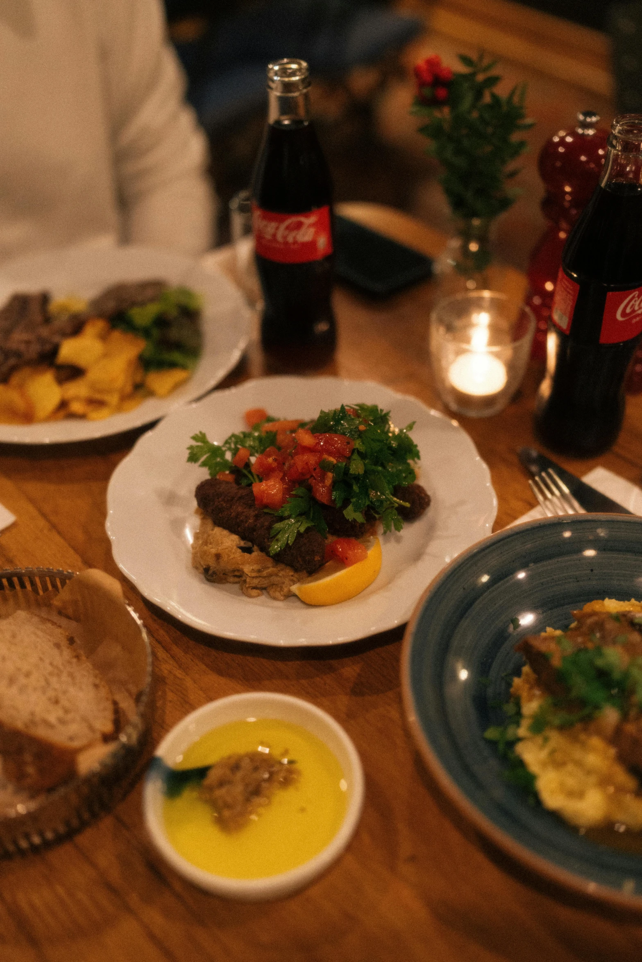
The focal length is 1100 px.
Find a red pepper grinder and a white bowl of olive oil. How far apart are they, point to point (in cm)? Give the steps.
Red pepper grinder: pixel (561, 209), depth ≈ 75.2 cm
White bowl of olive oil: pixel (271, 823), depth ≈ 52.3 cm
Offset in the image plane ≈ 39.6 cm
Depth offset = 75.2 - 52.3 = 22.9 cm
Distance = √(offset in the image plane² + depth offset²) = √(39.6² + 22.9²) = 45.7 cm
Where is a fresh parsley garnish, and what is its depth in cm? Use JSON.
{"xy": [348, 475], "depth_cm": 63.3}
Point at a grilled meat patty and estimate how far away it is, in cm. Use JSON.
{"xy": [256, 523], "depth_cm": 63.2}
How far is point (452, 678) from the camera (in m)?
0.562
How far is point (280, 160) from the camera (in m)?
0.763
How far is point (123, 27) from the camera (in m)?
1.027
